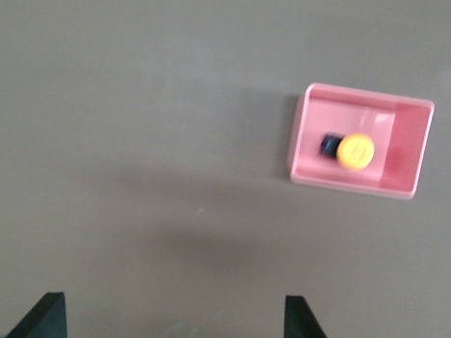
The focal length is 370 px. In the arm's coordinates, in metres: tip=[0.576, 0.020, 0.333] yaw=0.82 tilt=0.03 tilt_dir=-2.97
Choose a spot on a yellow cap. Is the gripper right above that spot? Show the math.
Yellow cap: at (356, 148)
Where the gripper would land: (199, 189)
Error right in the picture ≈ 0.175 m
Error up in the picture ≈ 0.056 m
Picture right, in the arm's axes = (cos(yaw), sin(yaw)) = (cos(0.82), sin(0.82)) = (0.682, 0.731)
Picture up, in the arm's axes = (-sin(yaw), cos(yaw)) = (-0.731, 0.682)
Move = error right × picture right + error up × picture up = 0.175 × (0.682, 0.731) + 0.056 × (-0.731, 0.682) = (0.078, 0.166) m
New position = tip + move = (0.576, 0.020) + (0.078, 0.166) = (0.654, 0.186) m
Length of the move = √(0.078² + 0.166²) = 0.183 m
Lined up (within 0.02 m)? 0.183 ≥ 0.02, so no
